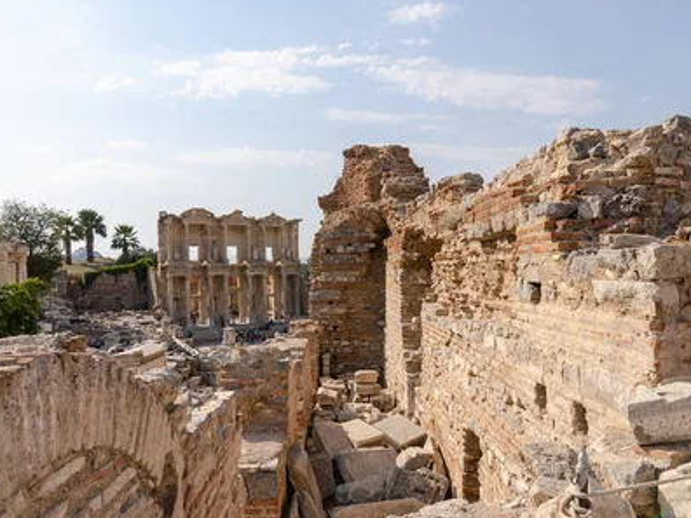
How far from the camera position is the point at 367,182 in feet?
52.1

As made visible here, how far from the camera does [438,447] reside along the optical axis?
852cm

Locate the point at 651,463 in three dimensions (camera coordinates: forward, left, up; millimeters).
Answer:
(2874, -1479, -982)

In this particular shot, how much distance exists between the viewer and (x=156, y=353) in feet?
24.4

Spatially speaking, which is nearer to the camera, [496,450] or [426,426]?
[496,450]

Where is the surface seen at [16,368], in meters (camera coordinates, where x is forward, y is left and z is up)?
(2.11, 1.18, -0.39)

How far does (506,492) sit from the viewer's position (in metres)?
5.38

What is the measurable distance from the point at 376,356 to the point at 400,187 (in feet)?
13.9

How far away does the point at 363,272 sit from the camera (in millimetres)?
14615

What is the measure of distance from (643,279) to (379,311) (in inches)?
439

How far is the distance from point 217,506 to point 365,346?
1011 cm

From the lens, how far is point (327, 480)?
25.9 ft

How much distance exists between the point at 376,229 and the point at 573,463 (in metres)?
11.6

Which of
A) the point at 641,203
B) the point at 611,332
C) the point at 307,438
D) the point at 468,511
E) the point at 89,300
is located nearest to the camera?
the point at 468,511

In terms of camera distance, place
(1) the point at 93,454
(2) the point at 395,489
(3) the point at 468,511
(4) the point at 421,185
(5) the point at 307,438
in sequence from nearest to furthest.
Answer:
(1) the point at 93,454 → (3) the point at 468,511 → (2) the point at 395,489 → (5) the point at 307,438 → (4) the point at 421,185

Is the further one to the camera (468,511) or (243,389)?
(243,389)

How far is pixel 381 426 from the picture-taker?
31.2 ft

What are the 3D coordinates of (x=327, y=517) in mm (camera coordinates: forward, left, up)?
(7152, 218, -3078)

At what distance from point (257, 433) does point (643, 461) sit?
5.38 meters

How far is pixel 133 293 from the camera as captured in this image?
47082mm

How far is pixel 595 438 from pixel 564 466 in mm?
694

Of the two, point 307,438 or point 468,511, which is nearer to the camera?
point 468,511

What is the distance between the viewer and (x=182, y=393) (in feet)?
16.1
